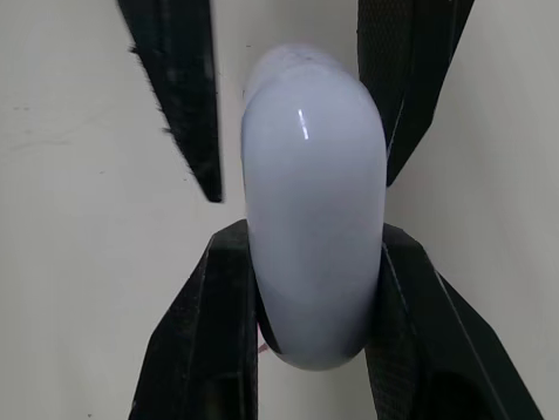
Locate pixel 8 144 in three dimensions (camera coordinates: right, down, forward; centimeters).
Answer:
(-11.3, -2.7, 18.5)

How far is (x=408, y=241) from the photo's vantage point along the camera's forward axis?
0.255 feet

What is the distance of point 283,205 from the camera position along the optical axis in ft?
0.211

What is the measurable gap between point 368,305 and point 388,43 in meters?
0.047

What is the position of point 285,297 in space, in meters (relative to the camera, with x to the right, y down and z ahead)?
(0.001, 0.013, 0.070)

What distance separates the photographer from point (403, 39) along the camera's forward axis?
0.079 m

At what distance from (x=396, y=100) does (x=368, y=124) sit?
0.064 feet

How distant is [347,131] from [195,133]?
23 mm

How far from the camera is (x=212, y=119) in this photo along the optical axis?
68mm

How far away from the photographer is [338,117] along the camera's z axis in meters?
0.063

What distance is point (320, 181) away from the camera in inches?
2.43

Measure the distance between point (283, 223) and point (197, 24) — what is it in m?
0.032

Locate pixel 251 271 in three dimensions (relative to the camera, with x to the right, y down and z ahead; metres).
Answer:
(-0.004, 0.009, 0.072)

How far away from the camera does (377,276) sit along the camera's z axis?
0.240 feet

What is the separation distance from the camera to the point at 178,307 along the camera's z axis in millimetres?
67

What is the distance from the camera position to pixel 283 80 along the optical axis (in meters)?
0.068

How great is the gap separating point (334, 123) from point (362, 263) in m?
0.021

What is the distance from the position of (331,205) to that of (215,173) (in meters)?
0.021
